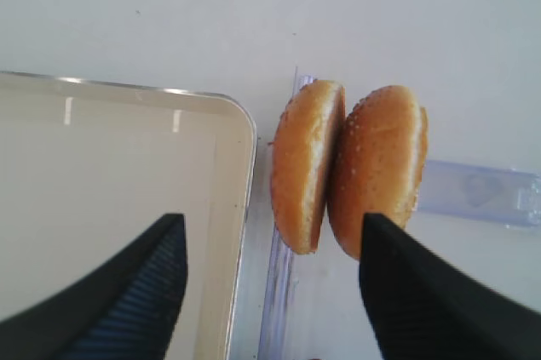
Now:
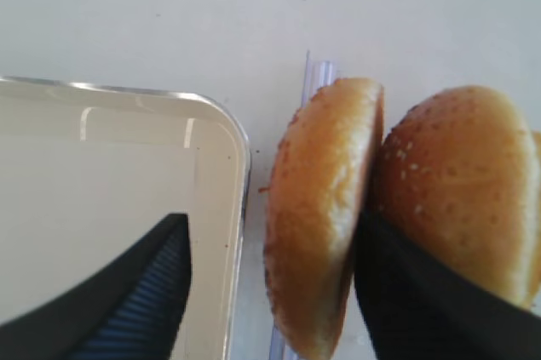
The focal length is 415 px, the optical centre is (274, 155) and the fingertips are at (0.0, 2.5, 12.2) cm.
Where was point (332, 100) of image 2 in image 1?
[312, 88]
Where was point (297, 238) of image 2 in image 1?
[291, 160]
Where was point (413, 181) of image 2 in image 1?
[356, 134]
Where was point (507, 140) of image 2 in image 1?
[404, 108]
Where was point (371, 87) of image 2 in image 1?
[335, 84]
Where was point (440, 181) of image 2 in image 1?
[369, 131]
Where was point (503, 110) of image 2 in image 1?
[404, 94]
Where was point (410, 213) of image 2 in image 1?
[354, 151]
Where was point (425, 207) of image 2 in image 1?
[361, 145]
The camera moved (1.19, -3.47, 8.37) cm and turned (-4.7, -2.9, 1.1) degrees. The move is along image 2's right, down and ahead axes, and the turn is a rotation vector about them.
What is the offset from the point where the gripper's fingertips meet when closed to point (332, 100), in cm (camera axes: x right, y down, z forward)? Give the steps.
Match in image 1: (312, 88)
Lens distortion: small
Without the rotation = (312, 88) rotated by (4.7, 2.9, -1.1) degrees = (332, 51)
Parallax in y = 51 − 100 = -49 px
Pixels from centre = 51 − 155 = -104 px
Depth = (focal length × move down − pixels from centre × move ahead) ÷ parallax = (415 × (-3.47) − (-104) × 8.37) ÷ (-49) = (-1440.05 − (-870.48)) ÷ (-49) = -569.57 ÷ (-49) = 11.6 cm
Right of the camera = (x − centre x) × depth ÷ focal length = (332 − 274) × 11.6 ÷ 415 = 1.6 cm
Down from the camera = (y − centre y) × depth ÷ focal length = (100 − 155) × 11.6 ÷ 415 = -1.5 cm
Offset = (right, down, depth) − fingertips = (1.6, -1.5, 11.6) − (0.0, 2.5, 12.2) = (1.6, -4.0, -0.6) cm
Would closing now pinch that exact spot? no
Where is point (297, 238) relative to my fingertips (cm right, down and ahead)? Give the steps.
Match in image 1: (291, 160)
Lens distortion: small
Without the rotation = (291, 160) rotated by (4.7, 2.9, -1.1) degrees = (312, 125)
Parallax in y = 125 − 238 = -113 px
Pixels from centre = 125 − 155 = -30 px
Depth = (focal length × move down − pixels from centre × move ahead) ÷ parallax = (415 × (-3.47) − (-30) × 8.37) ÷ (-113) = (-1440.05 − (-251.1)) ÷ (-113) = -1188.95 ÷ (-113) = 10.5 cm
Right of the camera = (x − centre x) × depth ÷ focal length = (297 − 274) × 10.5 ÷ 415 = 0.6 cm
Down from the camera = (y − centre y) × depth ÷ focal length = (238 − 155) × 10.5 ÷ 415 = 2.1 cm
Offset = (right, down, depth) − fingertips = (0.6, 2.1, 10.5) − (0.0, 2.5, 12.2) = (0.6, -0.4, -1.7) cm
Would closing now pinch that exact spot? maybe
